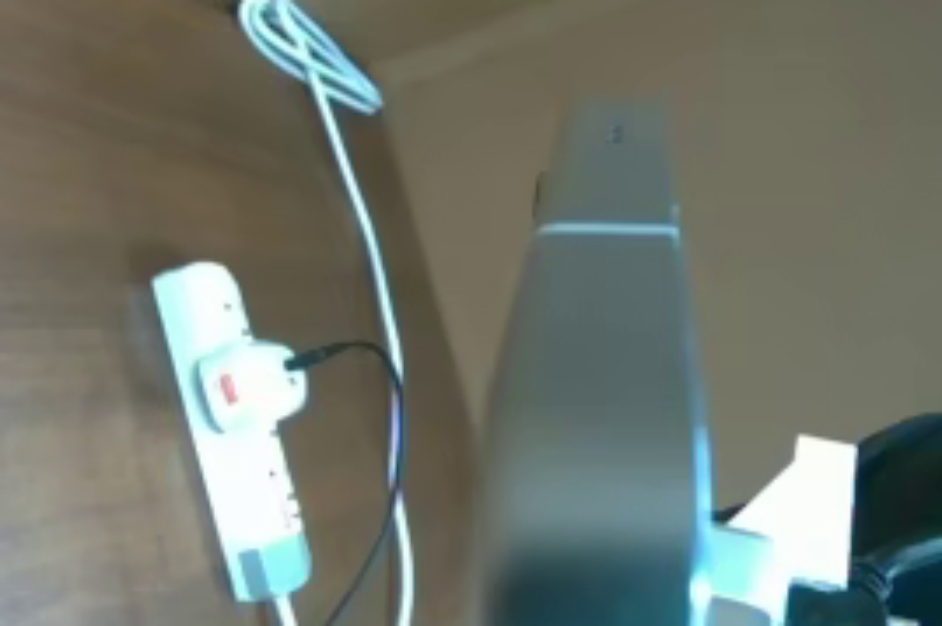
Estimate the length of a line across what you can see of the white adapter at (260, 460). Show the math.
Physical span: about 20.3 cm
Endpoints: (211, 263), (293, 589)
Apparent span = sqrt((293 - 211)^2 + (589 - 263)^2) = 336 px
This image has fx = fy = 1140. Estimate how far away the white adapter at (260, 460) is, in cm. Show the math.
Distance from the camera = focal length * physical span / apparent span = 1140 * 20.3 / 336 = 68.9 cm
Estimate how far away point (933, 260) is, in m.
0.954
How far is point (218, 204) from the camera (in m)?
0.759
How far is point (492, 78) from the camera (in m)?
1.056
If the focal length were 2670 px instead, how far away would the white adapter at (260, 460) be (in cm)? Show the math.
Distance from the camera = focal length * physical span / apparent span = 2670 * 20.3 / 336 = 161.3 cm
